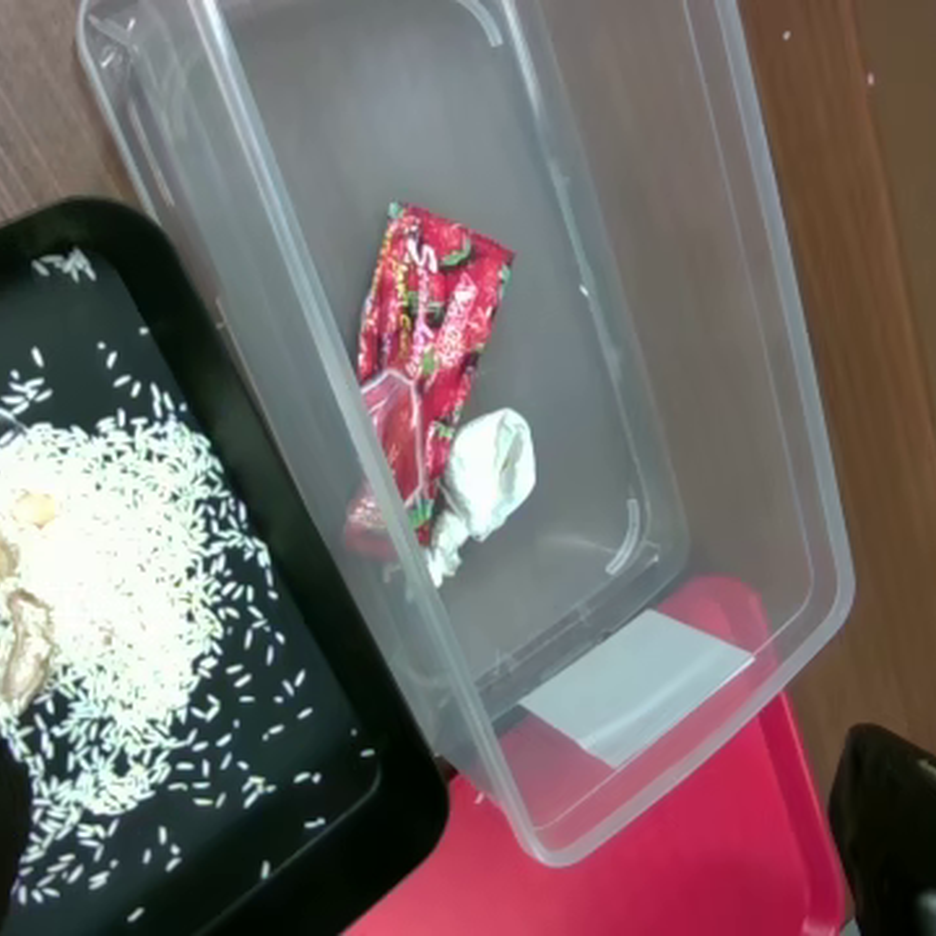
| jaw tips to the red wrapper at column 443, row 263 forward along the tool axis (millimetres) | 265 |
